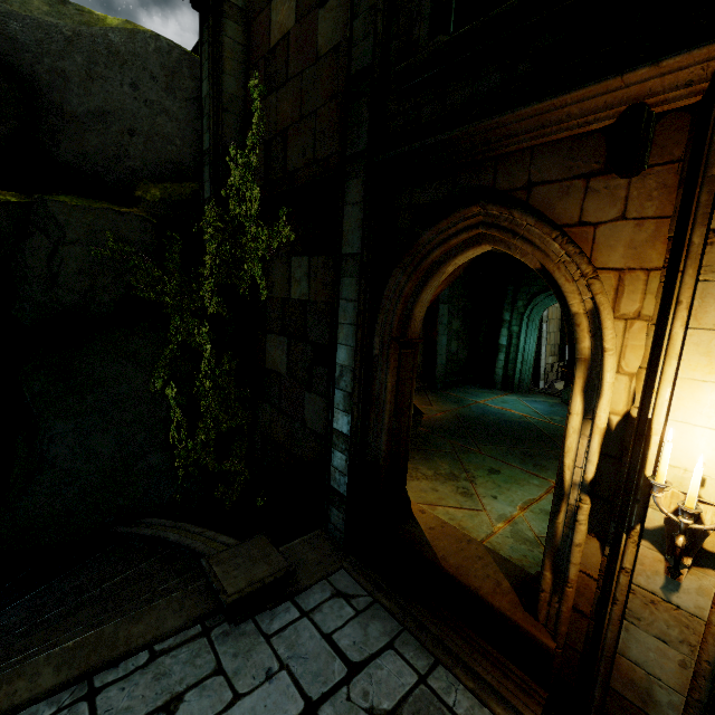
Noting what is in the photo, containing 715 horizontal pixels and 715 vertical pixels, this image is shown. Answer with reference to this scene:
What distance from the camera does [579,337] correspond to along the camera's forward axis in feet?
10.0

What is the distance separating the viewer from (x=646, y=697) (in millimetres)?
2732

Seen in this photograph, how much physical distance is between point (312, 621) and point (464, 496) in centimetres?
367

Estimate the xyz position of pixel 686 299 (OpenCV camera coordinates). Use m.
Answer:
(2.19, -0.38, 2.38)

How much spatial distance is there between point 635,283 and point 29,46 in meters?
12.2

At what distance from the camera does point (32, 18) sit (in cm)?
768

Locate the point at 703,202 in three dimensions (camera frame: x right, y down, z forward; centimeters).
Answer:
(221, -99, 229)

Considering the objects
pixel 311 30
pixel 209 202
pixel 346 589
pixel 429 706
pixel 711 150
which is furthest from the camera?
pixel 209 202

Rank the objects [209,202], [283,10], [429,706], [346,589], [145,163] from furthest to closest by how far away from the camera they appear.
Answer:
[145,163] > [209,202] > [283,10] > [346,589] > [429,706]

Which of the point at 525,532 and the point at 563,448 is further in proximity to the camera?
the point at 525,532

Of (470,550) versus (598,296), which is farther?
(470,550)

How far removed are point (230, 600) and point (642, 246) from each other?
17.3 ft

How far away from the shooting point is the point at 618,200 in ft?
9.17

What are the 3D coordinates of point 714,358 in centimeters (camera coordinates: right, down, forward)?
(232, 0, 232)

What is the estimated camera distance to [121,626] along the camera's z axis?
4070 mm

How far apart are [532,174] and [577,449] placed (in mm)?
2504

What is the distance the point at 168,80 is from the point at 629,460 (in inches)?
463

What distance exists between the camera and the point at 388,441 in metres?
5.07

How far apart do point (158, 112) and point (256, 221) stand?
16.2 ft

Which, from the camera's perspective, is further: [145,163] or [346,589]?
[145,163]

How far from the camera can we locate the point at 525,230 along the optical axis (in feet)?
10.9

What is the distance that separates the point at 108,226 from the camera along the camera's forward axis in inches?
310

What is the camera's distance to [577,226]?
9.95ft
